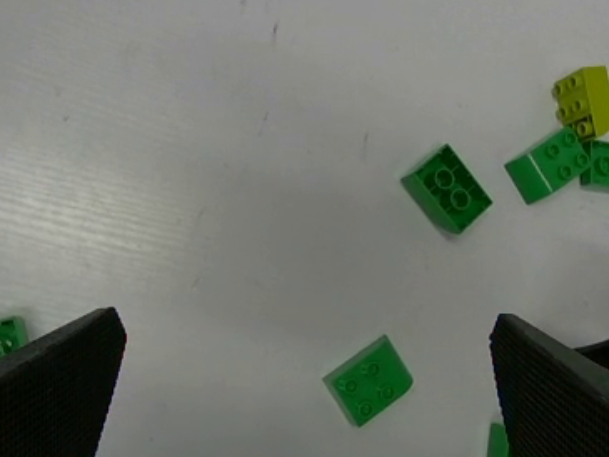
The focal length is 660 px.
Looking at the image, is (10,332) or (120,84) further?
(120,84)

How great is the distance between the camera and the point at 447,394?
1.310ft

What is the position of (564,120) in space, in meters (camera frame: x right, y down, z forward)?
(0.177, -0.073, 0.438)

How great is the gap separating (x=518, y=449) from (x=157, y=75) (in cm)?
31.0

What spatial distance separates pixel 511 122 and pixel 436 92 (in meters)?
0.057

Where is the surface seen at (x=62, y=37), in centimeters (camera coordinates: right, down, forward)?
(-13.3, -10.5, 36.7)

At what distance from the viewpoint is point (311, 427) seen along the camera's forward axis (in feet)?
1.230

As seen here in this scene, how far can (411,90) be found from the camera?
0.418 metres

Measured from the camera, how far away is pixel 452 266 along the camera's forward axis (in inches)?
16.16

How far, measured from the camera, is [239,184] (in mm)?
382

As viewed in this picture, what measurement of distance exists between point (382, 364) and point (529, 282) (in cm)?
12.2

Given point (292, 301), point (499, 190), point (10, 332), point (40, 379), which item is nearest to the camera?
point (40, 379)

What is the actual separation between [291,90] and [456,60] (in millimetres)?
116

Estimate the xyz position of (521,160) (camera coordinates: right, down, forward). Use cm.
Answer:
(14.1, -4.4, 41.9)

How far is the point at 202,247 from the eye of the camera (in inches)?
14.65

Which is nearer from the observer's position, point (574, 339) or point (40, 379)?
point (40, 379)

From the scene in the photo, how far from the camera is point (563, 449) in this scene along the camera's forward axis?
0.335ft

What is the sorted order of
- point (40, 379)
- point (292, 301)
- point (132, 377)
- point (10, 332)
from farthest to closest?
point (292, 301) → point (132, 377) → point (10, 332) → point (40, 379)

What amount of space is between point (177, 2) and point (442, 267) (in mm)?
226

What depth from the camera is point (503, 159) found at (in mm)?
429

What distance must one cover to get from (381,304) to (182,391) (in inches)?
4.98

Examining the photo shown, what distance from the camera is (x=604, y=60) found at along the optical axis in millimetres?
461

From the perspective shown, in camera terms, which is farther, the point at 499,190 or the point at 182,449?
the point at 499,190
